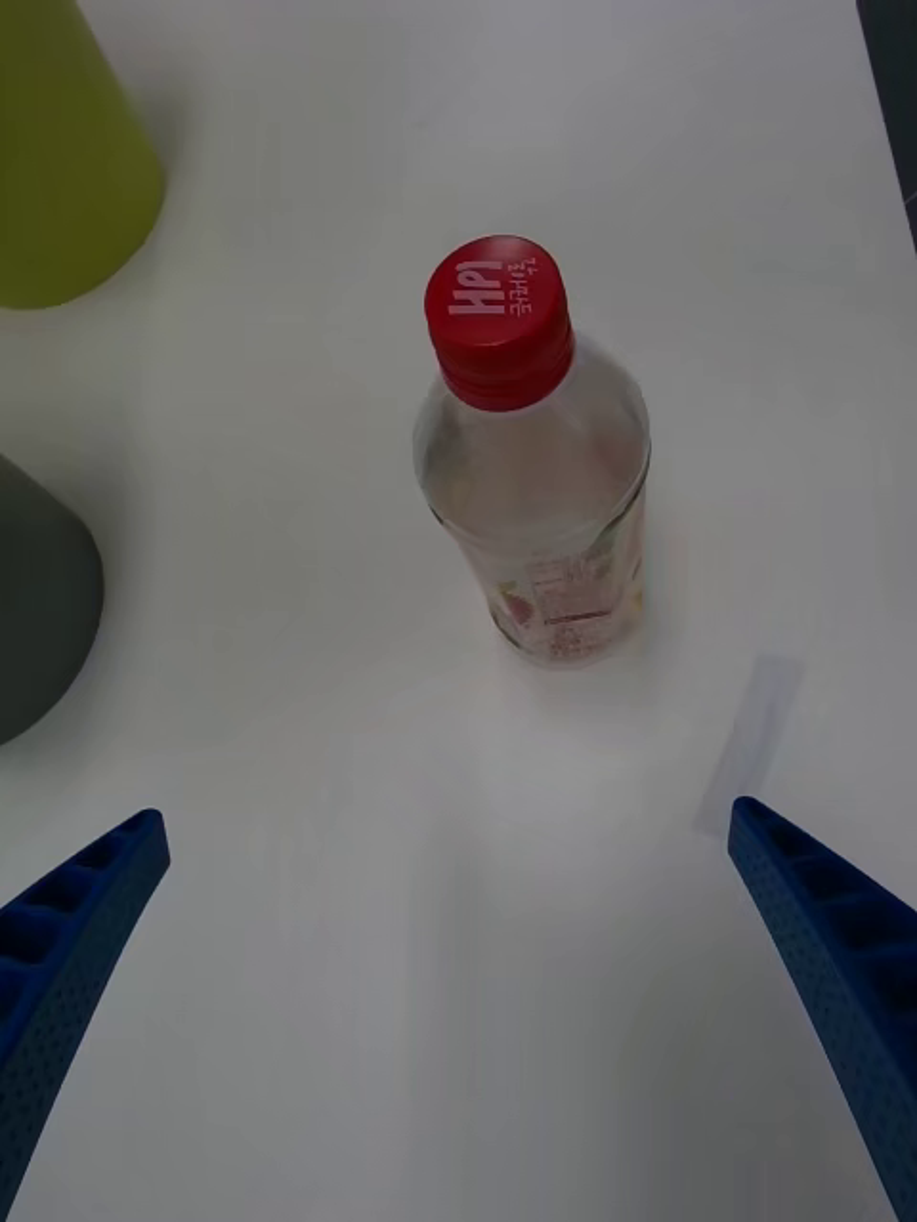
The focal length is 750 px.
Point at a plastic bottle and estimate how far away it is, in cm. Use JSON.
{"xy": [543, 464], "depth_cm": 18.9}
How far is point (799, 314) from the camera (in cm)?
37.3
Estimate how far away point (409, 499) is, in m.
0.388
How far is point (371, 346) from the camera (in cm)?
42.1
